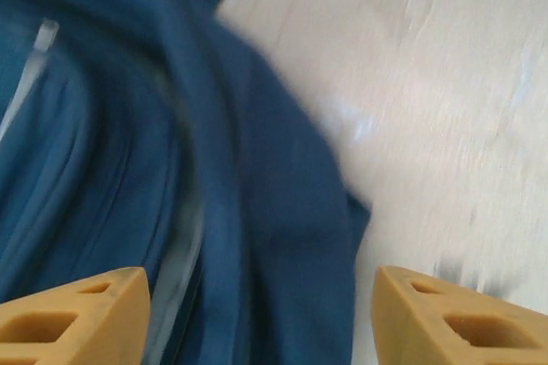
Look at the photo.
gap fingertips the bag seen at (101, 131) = 9.3 centimetres.
